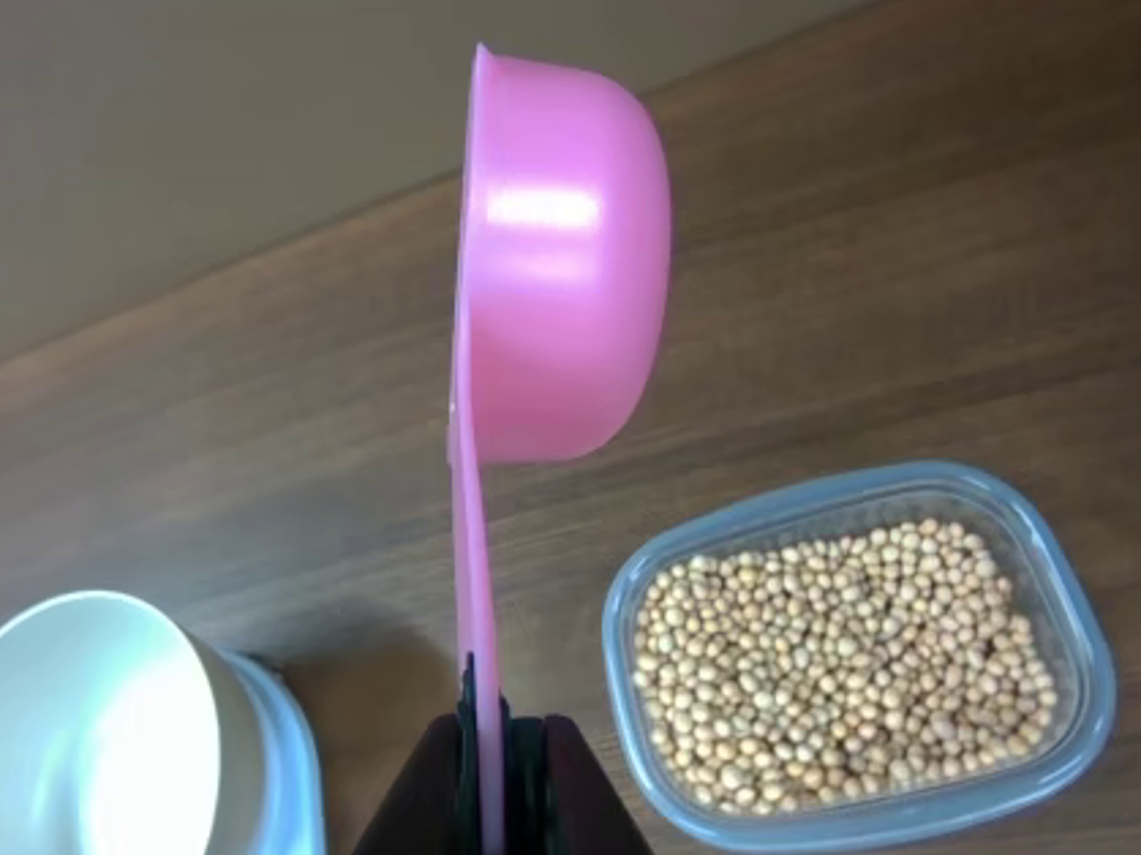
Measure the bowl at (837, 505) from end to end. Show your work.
Physical size: about 16.1 cm
Endpoints: (615, 722), (1088, 604)
Size in pixels = sqrt((1088 - 615)^2 + (722 - 604)^2) = 487 px
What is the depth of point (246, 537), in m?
0.503
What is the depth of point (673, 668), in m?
0.327
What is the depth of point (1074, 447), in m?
0.369
